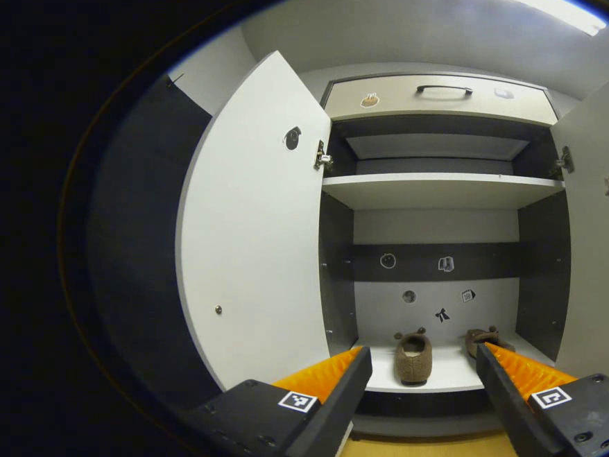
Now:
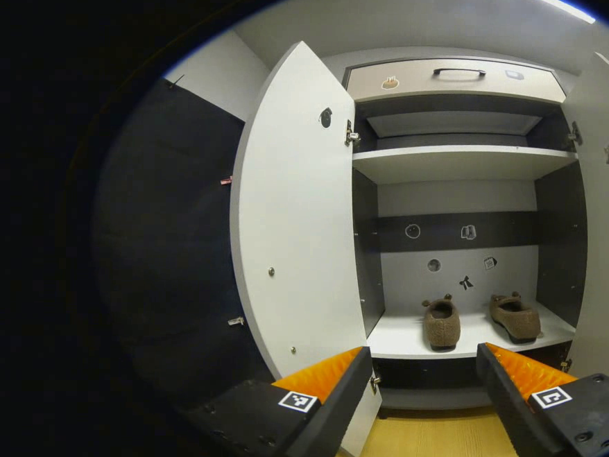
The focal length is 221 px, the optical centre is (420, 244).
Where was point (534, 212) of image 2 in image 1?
[516, 244]
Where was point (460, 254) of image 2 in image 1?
[437, 286]
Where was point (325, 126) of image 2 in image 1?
[291, 148]
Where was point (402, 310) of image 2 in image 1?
[374, 340]
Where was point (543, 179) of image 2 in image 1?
[527, 208]
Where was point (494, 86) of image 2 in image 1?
[481, 106]
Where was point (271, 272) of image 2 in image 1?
[218, 310]
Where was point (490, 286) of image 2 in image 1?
[467, 320]
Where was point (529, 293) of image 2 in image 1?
[508, 327]
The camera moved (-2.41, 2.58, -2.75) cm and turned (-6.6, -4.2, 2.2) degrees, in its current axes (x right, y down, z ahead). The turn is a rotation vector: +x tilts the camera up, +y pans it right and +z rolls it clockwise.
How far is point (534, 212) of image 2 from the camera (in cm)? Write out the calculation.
Match in image 1: (516, 244)
Lens distortion: too large to triangulate
Depth by eye ≈ 63.4 cm
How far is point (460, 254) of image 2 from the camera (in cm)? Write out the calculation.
Match in image 1: (437, 286)
Lens distortion: too large to triangulate
Depth by eye ≈ 65.7 cm
